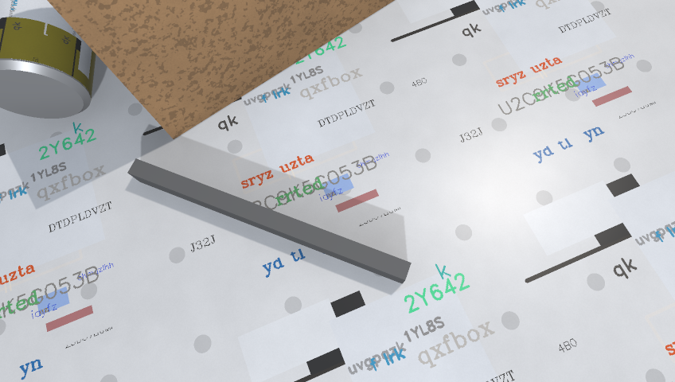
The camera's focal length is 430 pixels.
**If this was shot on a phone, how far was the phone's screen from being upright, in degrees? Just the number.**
71

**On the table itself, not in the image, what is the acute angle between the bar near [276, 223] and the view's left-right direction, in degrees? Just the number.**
22

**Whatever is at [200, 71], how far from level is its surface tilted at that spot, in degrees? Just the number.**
90

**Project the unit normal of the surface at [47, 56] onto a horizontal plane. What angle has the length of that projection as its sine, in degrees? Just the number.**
48

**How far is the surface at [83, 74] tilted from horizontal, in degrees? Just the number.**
89

